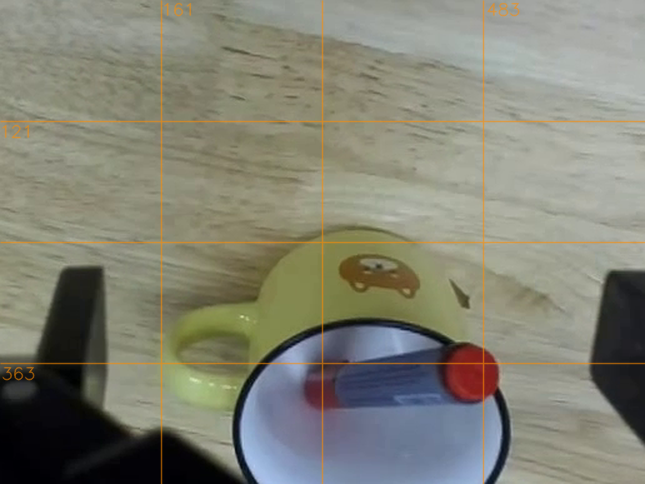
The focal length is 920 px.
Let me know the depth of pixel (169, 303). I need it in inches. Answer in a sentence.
Relative to the camera, pixel (169, 303) sits at a depth of 16.2 inches.
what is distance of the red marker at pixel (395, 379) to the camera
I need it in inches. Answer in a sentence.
The distance between the lens and the red marker at pixel (395, 379) is 12.7 inches.
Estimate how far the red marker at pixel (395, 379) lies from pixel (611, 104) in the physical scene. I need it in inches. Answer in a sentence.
Pixel (611, 104) and the red marker at pixel (395, 379) are 5.6 inches apart.
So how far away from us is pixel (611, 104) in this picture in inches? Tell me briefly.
The range from the camera to pixel (611, 104) is 14.7 inches.
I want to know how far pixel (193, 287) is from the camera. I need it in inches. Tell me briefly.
Pixel (193, 287) has a depth from the camera of 16.1 inches.
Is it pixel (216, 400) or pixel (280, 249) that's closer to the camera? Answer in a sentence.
Weighing pixel (216, 400) against pixel (280, 249) for camera distance, the nearer is pixel (216, 400).
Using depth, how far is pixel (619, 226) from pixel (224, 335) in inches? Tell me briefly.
The straight-line distance between pixel (619, 226) and pixel (224, 335) is 6.6 inches.
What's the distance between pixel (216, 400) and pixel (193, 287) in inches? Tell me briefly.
The distance from pixel (216, 400) to pixel (193, 287) is 3.0 inches.
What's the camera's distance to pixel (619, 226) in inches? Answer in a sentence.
As far as I can tell, pixel (619, 226) is 15.6 inches from the camera.
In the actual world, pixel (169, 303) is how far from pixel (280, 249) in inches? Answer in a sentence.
Measured point to point, pixel (169, 303) and pixel (280, 249) are 2.3 inches apart.
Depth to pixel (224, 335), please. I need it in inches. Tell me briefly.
Measured from the camera, pixel (224, 335) is 15.3 inches away.
